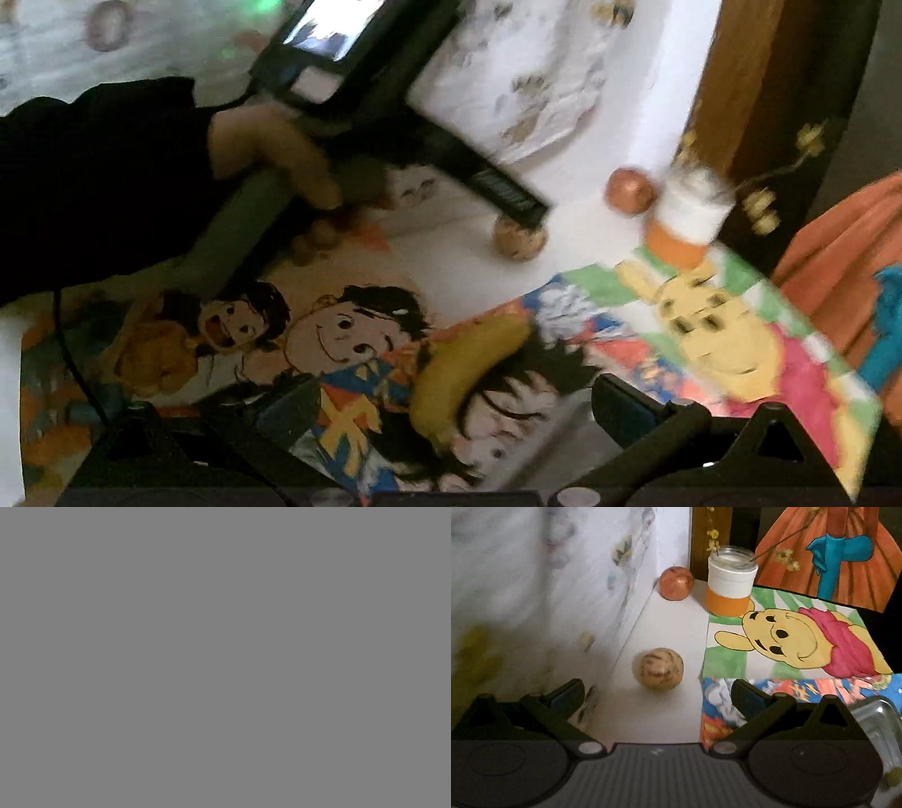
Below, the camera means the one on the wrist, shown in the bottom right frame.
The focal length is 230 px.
Determine the physical width of the red apple at (676, 582). Answer in cm.
6.6 centimetres.
Estimate the camera's range to the Pooh mat at (792, 639). Answer in cm.
34.1 centimetres.
Check which of the round tan speckled fruit at (662, 668) and the red apple at (676, 582) is farther from the camera.
The red apple.
